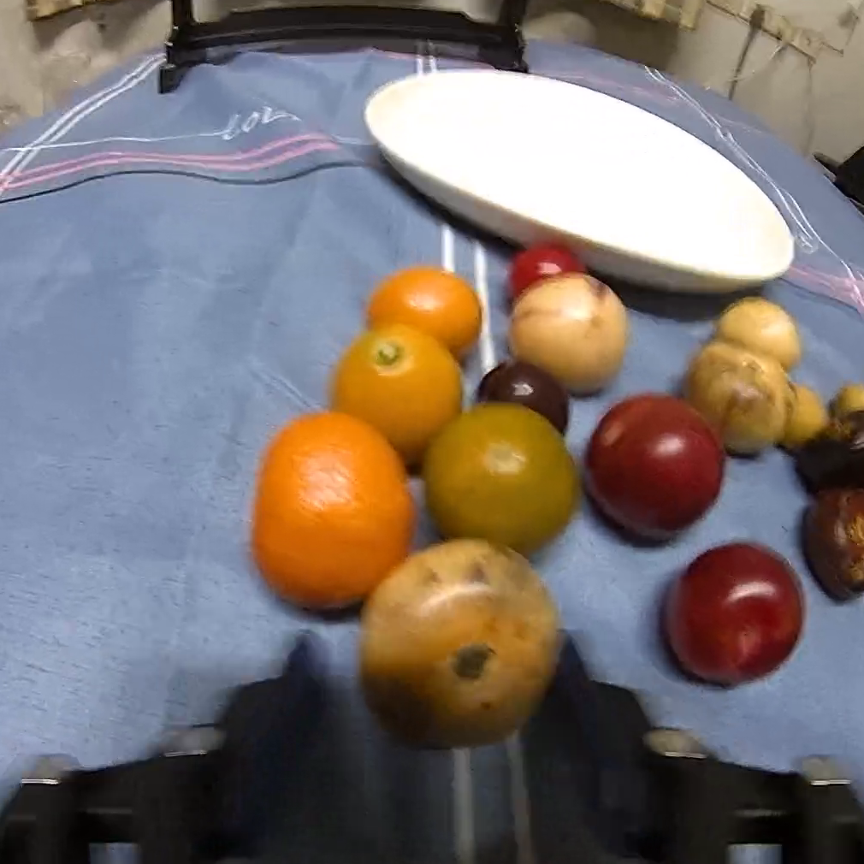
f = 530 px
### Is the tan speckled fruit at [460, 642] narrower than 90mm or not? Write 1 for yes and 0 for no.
1

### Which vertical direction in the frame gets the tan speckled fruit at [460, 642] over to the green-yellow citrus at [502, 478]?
Up.

